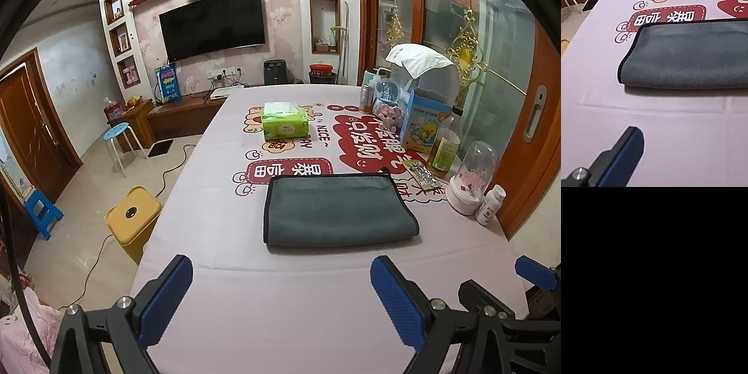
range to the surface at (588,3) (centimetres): 240.2
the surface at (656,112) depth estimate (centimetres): 39.1
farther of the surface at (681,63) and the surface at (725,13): surface at (725,13)
